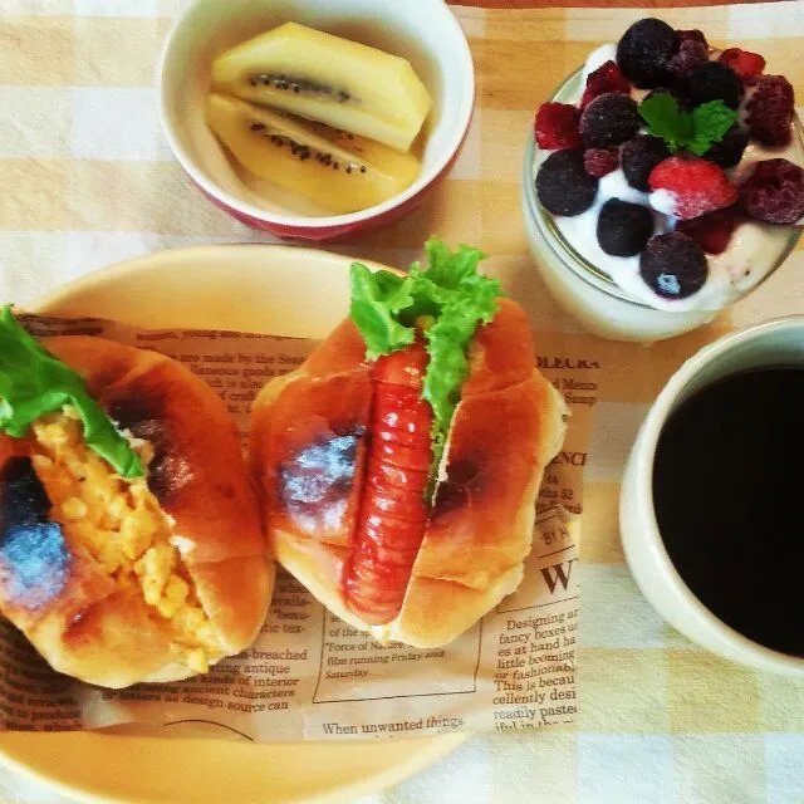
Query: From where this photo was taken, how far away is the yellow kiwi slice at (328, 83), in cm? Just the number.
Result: 39.8
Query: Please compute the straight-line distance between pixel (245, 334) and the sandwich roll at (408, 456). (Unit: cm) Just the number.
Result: 6.6
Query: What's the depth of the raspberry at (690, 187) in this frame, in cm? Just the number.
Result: 33.6
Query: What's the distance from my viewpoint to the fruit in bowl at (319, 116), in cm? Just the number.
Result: 40.2
